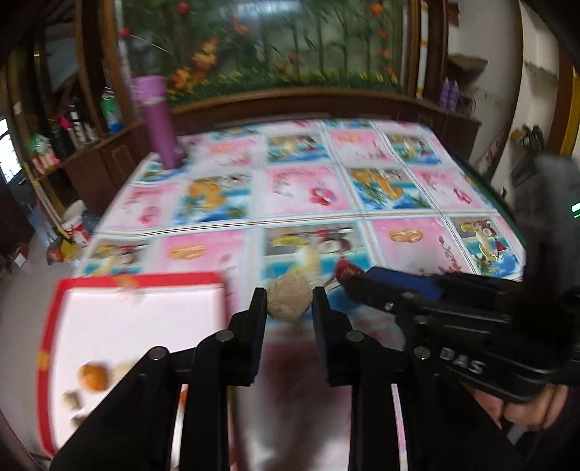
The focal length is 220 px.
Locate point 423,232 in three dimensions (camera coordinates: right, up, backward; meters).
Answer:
(0.190, 0.009, -0.269)

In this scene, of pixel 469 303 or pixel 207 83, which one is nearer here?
pixel 469 303

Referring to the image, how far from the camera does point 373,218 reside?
0.290 m

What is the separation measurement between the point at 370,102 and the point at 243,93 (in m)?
0.720

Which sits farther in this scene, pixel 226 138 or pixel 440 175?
pixel 226 138

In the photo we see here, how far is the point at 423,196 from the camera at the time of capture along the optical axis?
32.4 centimetres

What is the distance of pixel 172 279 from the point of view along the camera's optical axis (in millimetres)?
210

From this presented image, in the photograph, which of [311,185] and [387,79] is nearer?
[311,185]

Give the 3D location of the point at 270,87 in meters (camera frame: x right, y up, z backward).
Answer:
(-0.094, 0.849, -1.040)

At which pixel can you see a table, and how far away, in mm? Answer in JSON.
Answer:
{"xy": [417, 180], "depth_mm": 356}

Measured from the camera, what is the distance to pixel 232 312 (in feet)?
0.688

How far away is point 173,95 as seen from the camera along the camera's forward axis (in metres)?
0.954

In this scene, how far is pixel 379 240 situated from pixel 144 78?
49.5 cm

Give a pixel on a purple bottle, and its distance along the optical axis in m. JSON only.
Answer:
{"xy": [160, 123], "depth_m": 0.353}

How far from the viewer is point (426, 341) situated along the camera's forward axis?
0.255ft

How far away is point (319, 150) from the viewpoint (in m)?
0.435

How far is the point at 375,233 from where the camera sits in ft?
0.889

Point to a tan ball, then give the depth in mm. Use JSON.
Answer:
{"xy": [289, 303], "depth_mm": 113}

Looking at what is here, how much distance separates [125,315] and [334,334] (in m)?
0.238

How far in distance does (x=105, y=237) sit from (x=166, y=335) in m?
0.230

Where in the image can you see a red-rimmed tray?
(62, 290)
